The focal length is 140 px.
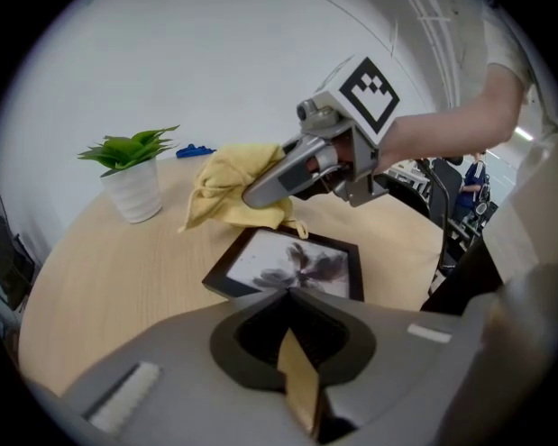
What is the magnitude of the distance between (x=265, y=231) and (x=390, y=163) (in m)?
0.182

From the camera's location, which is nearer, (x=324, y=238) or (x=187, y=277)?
(x=187, y=277)

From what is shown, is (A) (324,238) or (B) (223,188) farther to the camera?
(A) (324,238)

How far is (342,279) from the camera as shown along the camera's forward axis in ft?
0.441

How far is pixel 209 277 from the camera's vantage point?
12.5 centimetres

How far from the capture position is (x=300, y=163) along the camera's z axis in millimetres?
116

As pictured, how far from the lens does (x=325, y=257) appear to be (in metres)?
0.156

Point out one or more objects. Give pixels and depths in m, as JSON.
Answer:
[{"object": "cloth", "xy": [232, 183], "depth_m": 0.125}]

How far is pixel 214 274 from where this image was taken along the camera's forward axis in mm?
129

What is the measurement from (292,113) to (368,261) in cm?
99.9

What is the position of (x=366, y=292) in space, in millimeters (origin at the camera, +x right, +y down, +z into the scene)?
(99, 79, 128)

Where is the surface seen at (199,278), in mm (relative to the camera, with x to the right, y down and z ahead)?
(-86, 60, 129)

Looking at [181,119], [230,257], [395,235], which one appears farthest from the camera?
[181,119]

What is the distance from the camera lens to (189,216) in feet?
0.379

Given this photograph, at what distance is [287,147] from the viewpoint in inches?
6.29

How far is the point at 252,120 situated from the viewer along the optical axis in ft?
2.359

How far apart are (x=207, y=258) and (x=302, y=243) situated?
0.389 ft

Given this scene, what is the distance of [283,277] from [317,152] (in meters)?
0.126
